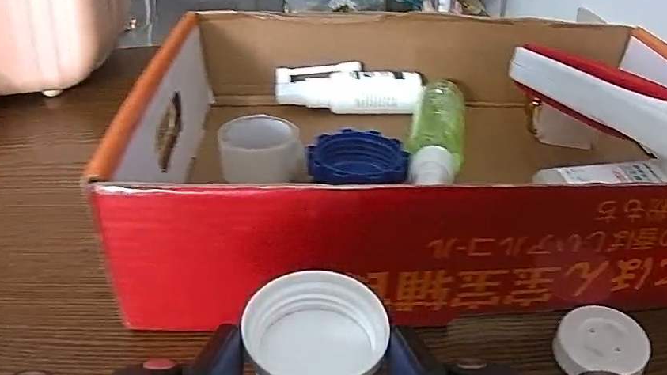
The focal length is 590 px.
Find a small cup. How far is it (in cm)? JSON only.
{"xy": [259, 148], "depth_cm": 33.4}
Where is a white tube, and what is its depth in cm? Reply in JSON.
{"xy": [353, 87], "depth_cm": 39.0}
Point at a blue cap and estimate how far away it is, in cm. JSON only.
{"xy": [358, 158], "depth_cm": 32.3}
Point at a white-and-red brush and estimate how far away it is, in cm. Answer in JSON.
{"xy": [661, 134], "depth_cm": 22.0}
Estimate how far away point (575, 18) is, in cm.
145.0
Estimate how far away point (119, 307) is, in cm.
22.4
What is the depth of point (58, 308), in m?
0.242
